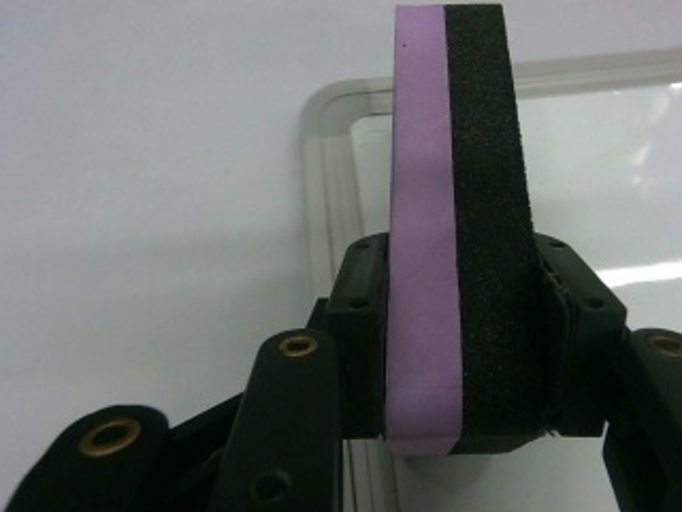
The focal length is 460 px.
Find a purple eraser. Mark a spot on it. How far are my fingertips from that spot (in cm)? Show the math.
Where the fingertips would meet: pixel (450, 287), depth ≈ 11.4 cm
Purple eraser: pixel (425, 321), depth ≈ 8.4 cm
Ahead = object depth − fingertip depth = 8.4 − 11.4 = -3.0 cm
Right of the fingertips ≈ -0.7 cm
Down from the fingertips ≈ 0.4 cm
Total distance = √(ahead² + right² + down²) = √((-3.0)² + (-0.7)² + 0.4²) = 3.1 cm
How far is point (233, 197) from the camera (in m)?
0.164
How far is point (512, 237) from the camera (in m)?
0.090
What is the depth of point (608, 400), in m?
0.076
